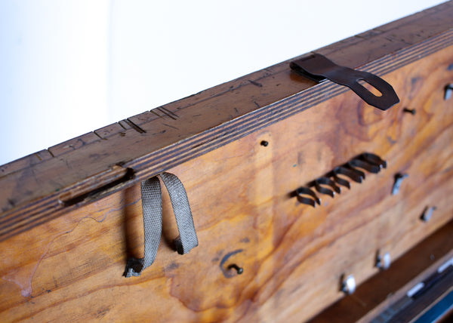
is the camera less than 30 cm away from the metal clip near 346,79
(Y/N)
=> N
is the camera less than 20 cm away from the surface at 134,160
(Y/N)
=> N
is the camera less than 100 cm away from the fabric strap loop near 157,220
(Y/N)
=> Y
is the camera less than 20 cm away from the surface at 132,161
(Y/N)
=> N
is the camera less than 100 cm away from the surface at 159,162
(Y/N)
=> Y
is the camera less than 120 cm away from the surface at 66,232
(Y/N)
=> Y
